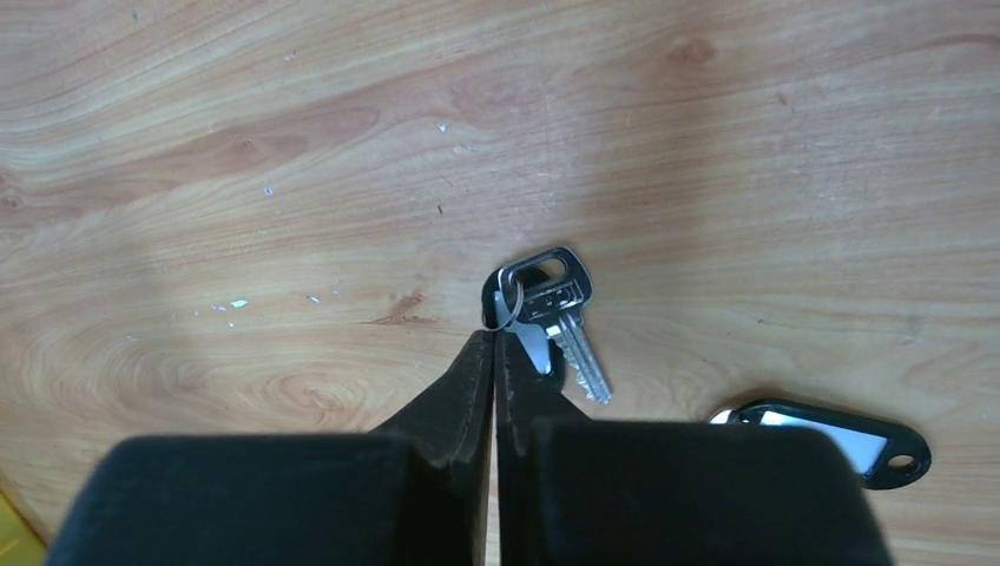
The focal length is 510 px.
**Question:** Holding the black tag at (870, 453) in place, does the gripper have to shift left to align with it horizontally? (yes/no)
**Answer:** No.

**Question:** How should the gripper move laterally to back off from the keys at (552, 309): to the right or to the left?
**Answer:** Left.

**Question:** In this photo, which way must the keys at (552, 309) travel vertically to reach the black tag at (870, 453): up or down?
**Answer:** Down.

